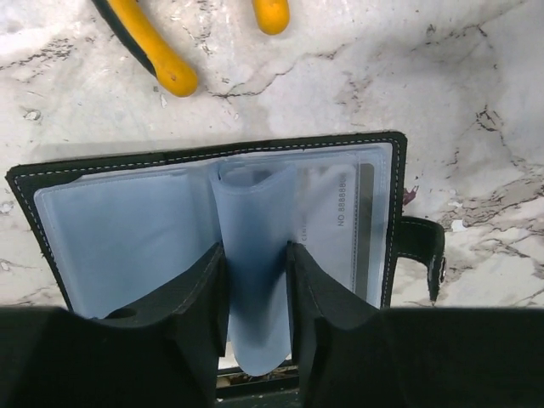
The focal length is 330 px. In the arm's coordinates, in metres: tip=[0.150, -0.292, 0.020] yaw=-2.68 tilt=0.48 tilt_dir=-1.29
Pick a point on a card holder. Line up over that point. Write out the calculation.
Card holder: pixel (121, 224)
Going straight down, the gripper lands at: (259, 250)
Error right in the picture ~ -0.057 m
Error up in the picture ~ 0.016 m
Picture right, in the arm's axes = (cos(yaw), sin(yaw)) = (cos(-2.68), sin(-2.68)) = (-0.895, -0.445)
Picture up, in the arm's axes = (-sin(yaw), cos(yaw)) = (0.445, -0.895)
Move = error right * picture right + error up * picture up = -0.057 * (-0.895, -0.445) + 0.016 * (0.445, -0.895) = (0.058, 0.011) m
Goal = tip + move = (0.150, -0.292) + (0.058, 0.011) = (0.208, -0.281) m
Distance to move = sqrt(0.058**2 + 0.011**2) = 0.059 m
Lined up before the move (within 0.02 m)? 0.059 >= 0.02, so no
